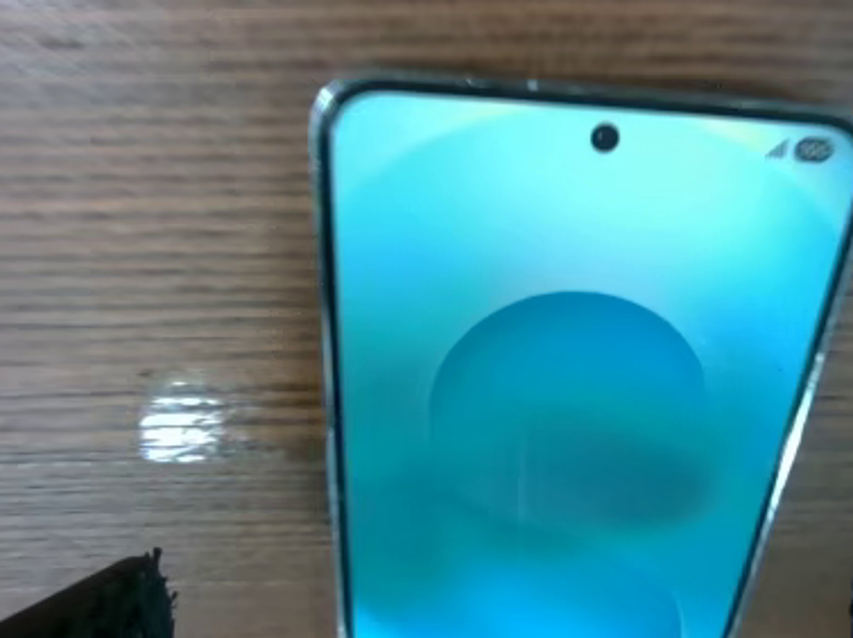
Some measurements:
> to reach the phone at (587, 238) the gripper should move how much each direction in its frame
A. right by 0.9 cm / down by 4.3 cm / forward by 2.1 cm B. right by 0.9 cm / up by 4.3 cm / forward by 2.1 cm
B
